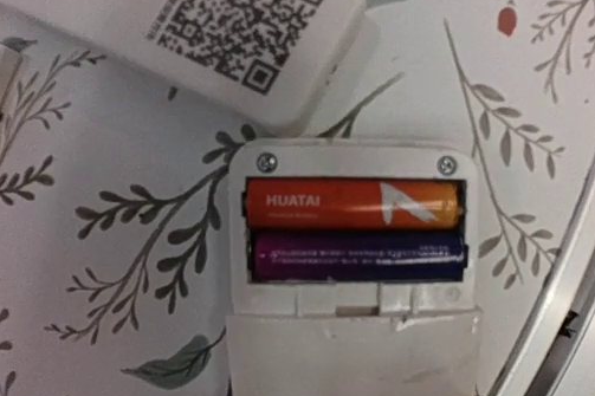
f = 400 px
Question: the move from the purple-blue battery at pixel x=284, y=255 to the orange battery at pixel x=279, y=202 in camera left/right, up/down, forward/back?
Answer: Left by 0.1 cm, up by 1.1 cm, back by 0.0 cm

Question: Fingers open to 2.5 cm. Is the purple-blue battery at pixel x=284, y=255 narrow enough for them?
[A] Yes
[B] No
Answer: A

